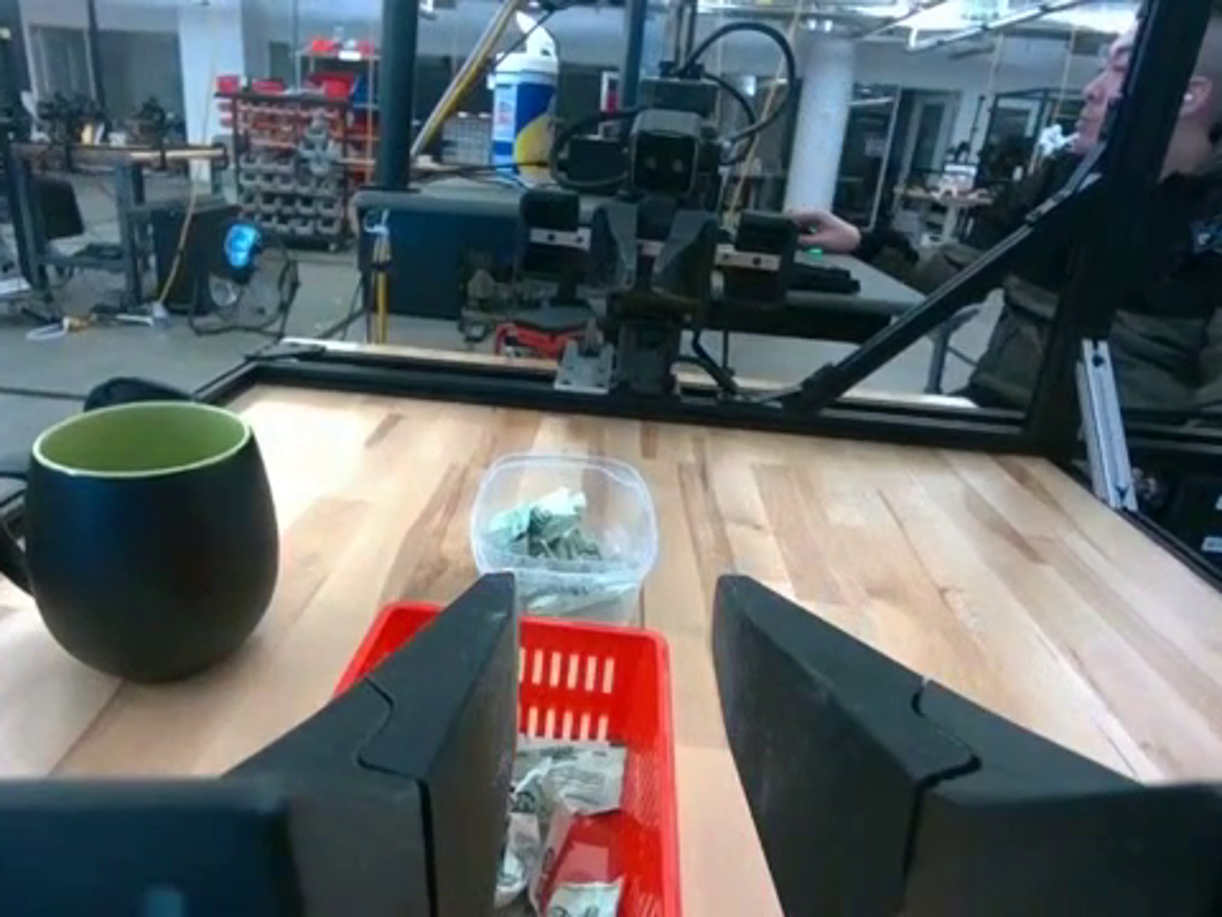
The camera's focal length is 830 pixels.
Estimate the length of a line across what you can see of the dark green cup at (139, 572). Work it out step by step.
True span ≈ 12.1 cm
Endpoints: (90, 414), (172, 679)
Span in the image = √((172 − 90)² + (679 − 414)²) = 277 px
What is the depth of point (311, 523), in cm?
46.4
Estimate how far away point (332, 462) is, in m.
0.53
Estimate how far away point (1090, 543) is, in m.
0.52
